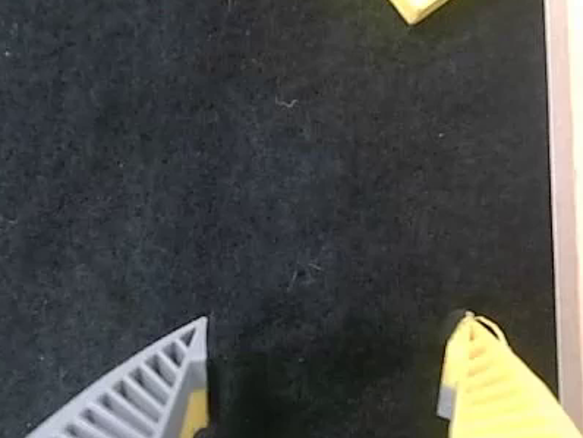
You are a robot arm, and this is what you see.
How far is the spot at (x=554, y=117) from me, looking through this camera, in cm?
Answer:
Around 13.7 centimeters.
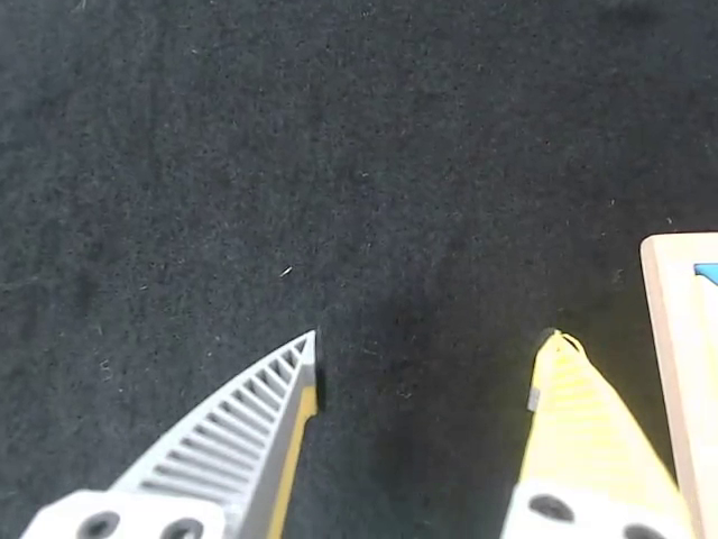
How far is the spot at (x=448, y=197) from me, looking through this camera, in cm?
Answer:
Around 16.9 centimeters.
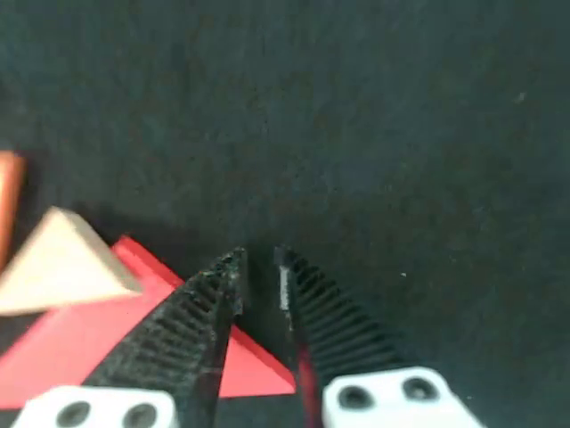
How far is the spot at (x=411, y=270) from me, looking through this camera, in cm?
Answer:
Around 12.7 centimeters.
